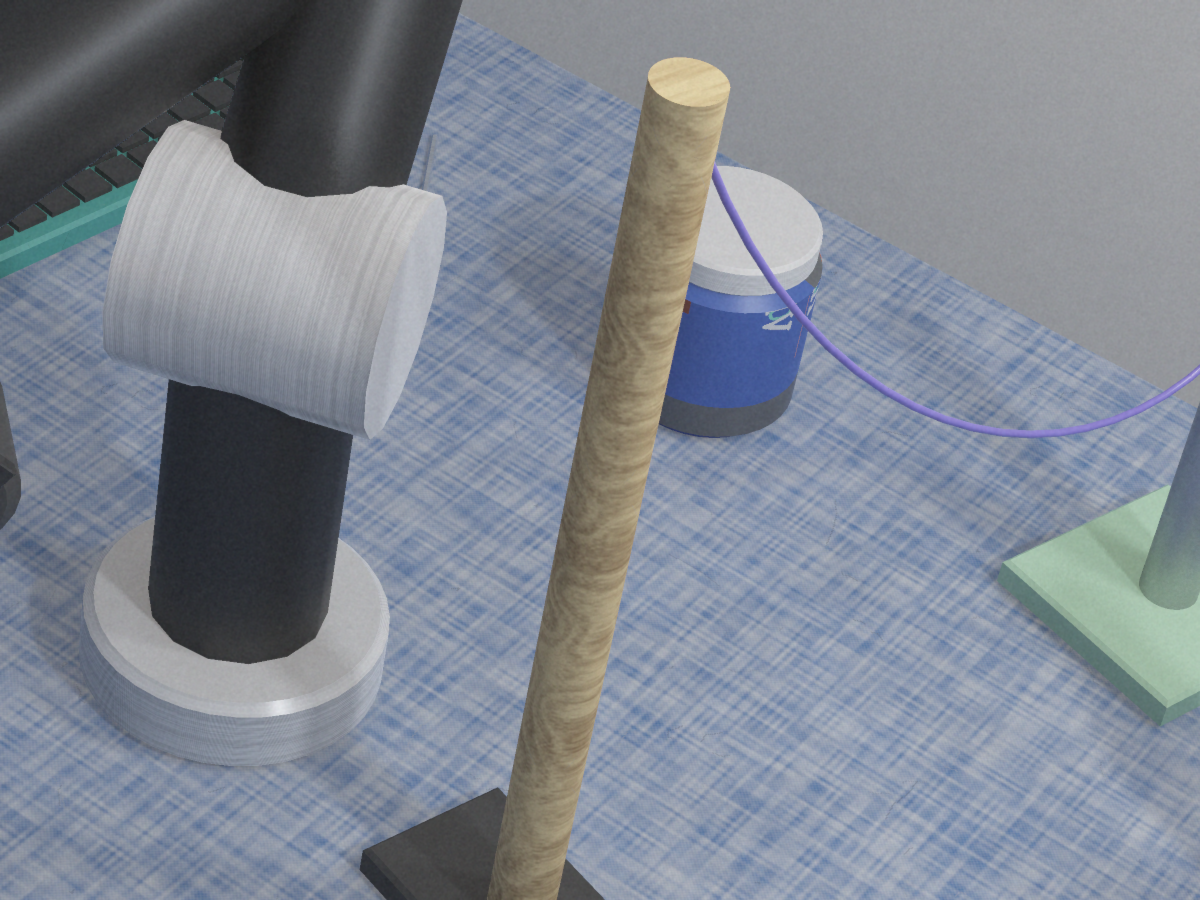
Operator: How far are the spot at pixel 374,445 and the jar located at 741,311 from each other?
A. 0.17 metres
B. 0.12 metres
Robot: A
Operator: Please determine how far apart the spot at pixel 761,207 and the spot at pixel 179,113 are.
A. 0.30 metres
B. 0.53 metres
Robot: A
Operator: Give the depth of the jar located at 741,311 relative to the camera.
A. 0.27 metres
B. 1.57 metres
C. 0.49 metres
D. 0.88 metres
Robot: B
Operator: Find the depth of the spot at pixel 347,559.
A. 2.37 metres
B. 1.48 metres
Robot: B
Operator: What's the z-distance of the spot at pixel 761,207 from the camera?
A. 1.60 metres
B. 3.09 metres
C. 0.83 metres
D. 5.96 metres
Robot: A
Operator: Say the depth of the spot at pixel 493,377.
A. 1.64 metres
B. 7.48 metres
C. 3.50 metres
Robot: A
